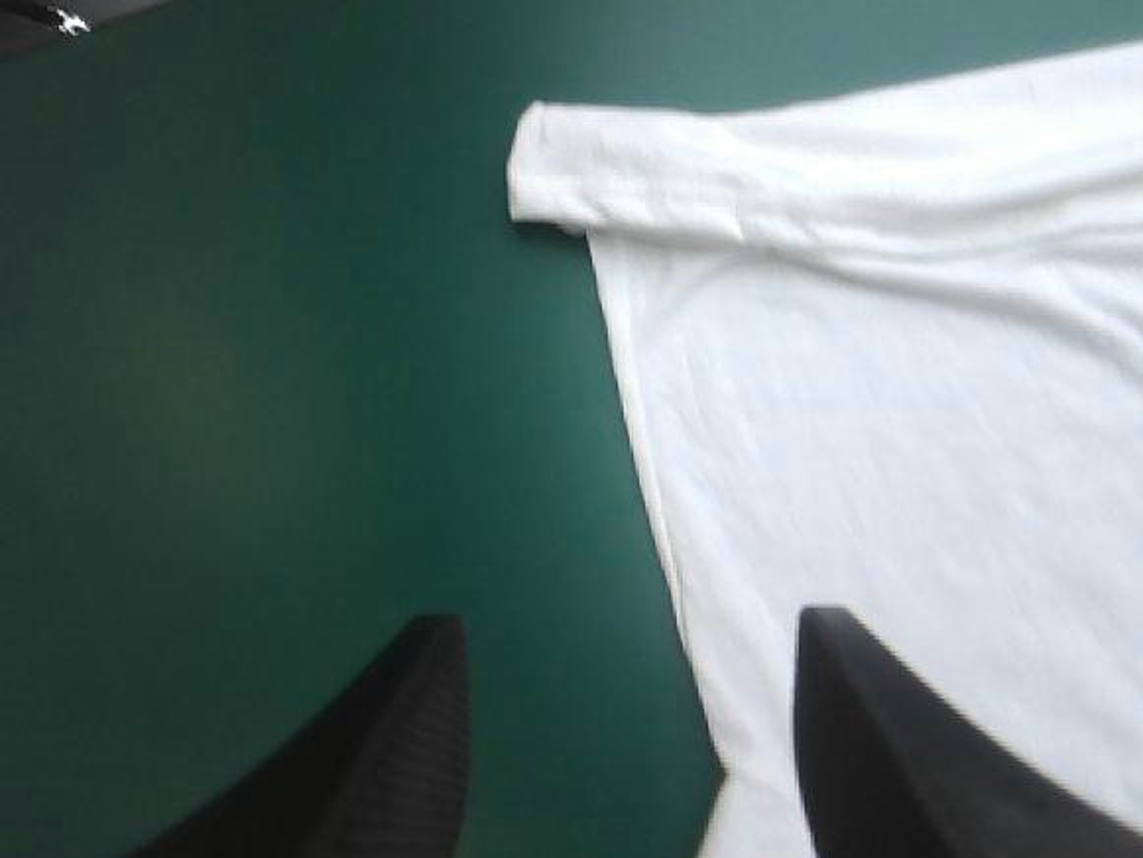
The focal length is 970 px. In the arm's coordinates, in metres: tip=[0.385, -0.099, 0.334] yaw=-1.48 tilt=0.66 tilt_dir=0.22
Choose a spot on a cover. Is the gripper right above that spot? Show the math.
Cover: pixel (905, 414)
Spot straight below the gripper: (702, 704)
Error right in the picture ~ 0.087 m
Error up in the picture ~ 0.108 m
Picture right, in the arm's axes = (cos(yaw), sin(yaw)) = (cos(-1.48), sin(-1.48)) = (0.091, -0.996)
Picture up, in the arm's axes = (-sin(yaw), cos(yaw)) = (0.996, 0.091)
Move = error right * picture right + error up * picture up = 0.087 * (0.091, -0.996) + 0.108 * (0.996, 0.091) = (0.115, -0.077) m
Target = tip + move = (0.385, -0.099) + (0.115, -0.077) = (0.500, -0.176) m
Distance to move = sqrt(0.115**2 + (-0.077)**2) = 0.138 m
Lined up (within 0.02 m)? 0.138 >= 0.02, so no
